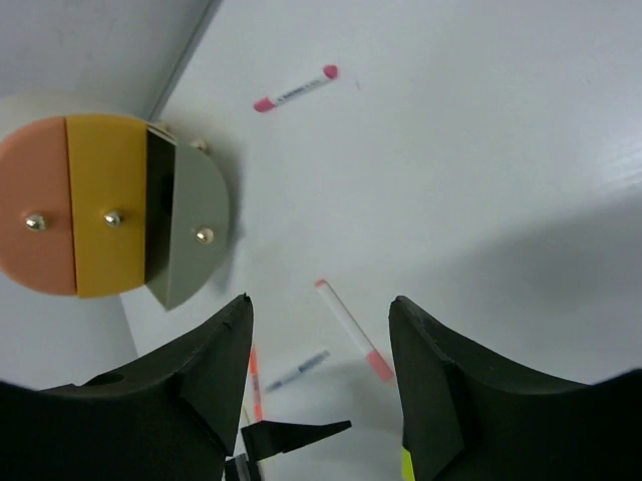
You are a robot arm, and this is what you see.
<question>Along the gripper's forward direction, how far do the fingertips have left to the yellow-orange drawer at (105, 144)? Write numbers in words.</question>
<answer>two hundred eighty-nine millimetres</answer>
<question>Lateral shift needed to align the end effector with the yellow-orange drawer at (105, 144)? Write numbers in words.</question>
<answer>left by two hundred forty millimetres</answer>
